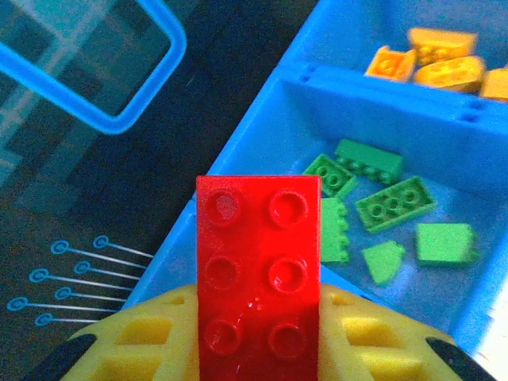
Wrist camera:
Operator: the orange lego @ x=436, y=45 how wide
Robot: 3.1cm
Operator: Please, the length of the green brick @ x=406, y=200?
Robot: 6.4cm
Operator: Ignore everything else; how wide is the green brick @ x=406, y=200?
Robot: 3.4cm
